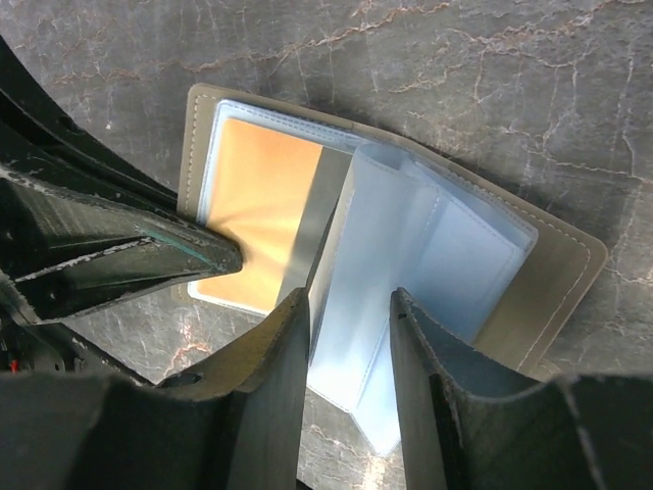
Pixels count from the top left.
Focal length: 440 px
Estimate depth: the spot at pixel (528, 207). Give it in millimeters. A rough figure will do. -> 147 millimeters
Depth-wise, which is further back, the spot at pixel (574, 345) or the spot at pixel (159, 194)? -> The spot at pixel (159, 194)
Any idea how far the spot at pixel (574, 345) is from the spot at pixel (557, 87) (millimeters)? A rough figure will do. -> 88 millimeters
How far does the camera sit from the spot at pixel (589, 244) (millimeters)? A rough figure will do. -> 140 millimeters
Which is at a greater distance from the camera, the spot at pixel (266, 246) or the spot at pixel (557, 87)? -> The spot at pixel (266, 246)
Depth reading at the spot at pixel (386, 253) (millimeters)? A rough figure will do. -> 142 millimeters
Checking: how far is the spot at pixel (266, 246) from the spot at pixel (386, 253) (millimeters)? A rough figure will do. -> 62 millimeters
